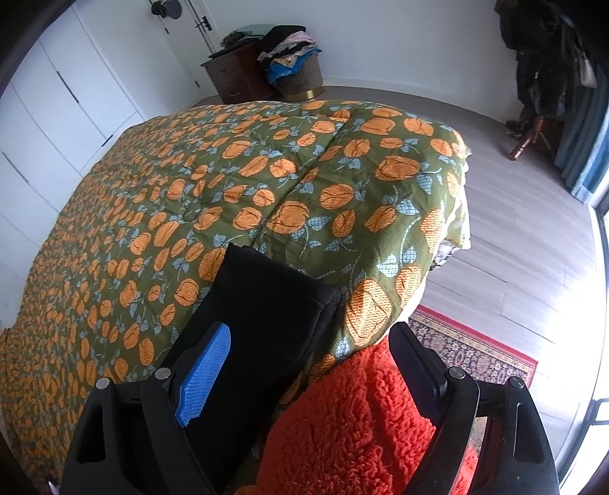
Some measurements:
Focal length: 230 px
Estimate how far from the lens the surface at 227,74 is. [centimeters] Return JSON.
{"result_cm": 122.4}

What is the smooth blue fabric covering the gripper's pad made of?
The blue pad on the gripper isn't smooth; its surface is textured.

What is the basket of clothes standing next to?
A dark brown wooden dresser

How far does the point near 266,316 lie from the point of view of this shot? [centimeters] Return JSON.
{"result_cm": 18.6}

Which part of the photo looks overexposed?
The floor at the right

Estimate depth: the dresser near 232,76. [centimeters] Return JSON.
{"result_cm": 123.7}

